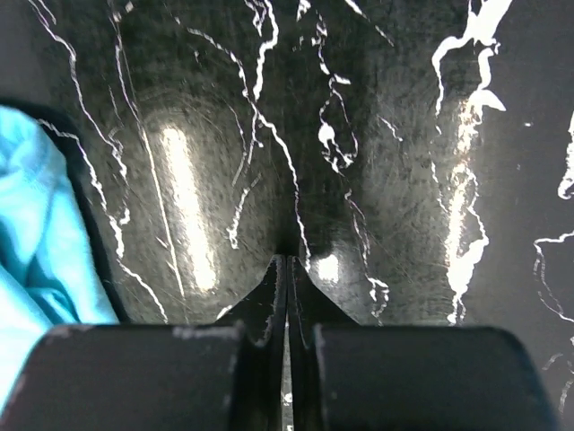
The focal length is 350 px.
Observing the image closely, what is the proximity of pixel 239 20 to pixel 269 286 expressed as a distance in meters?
0.087

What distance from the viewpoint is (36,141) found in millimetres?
121

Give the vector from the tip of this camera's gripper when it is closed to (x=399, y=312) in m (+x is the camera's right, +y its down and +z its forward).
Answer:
(0.052, 0.023, 0.013)

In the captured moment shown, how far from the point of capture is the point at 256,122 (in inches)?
5.02

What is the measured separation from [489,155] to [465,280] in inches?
2.21

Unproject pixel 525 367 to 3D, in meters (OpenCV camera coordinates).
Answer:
(0.022, 0.014, 0.032)

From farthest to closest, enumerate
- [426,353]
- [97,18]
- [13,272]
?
[13,272]
[97,18]
[426,353]

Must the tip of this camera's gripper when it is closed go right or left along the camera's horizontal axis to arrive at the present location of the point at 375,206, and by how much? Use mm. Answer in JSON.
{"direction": "right", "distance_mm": 36}

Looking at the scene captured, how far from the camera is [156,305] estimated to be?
16.2 cm

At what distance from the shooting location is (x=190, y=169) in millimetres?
135

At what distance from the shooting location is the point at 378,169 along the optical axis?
134 millimetres

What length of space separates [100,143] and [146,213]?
1.24 inches

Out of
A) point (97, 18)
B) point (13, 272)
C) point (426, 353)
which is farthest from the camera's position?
point (13, 272)

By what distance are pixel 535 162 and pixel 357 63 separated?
0.079 m

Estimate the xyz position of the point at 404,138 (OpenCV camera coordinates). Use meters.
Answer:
(0.042, -0.030, 0.129)

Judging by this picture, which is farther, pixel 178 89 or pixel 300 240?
pixel 300 240

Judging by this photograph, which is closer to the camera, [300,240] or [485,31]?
[485,31]

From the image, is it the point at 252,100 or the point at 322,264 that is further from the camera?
the point at 322,264

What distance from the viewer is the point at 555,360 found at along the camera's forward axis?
173 mm

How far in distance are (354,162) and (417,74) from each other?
0.120 feet

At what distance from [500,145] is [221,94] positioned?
0.105 metres

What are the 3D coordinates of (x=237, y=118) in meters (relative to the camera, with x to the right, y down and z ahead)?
(-0.019, -0.036, 0.127)

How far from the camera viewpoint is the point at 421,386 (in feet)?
0.101

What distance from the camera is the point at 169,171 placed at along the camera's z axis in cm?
13.5

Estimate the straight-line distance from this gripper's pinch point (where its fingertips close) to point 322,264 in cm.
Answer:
1.6

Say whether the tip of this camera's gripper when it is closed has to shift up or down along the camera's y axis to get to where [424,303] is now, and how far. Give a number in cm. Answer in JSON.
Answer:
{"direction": "down", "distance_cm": 1.9}

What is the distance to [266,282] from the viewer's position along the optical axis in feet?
0.370
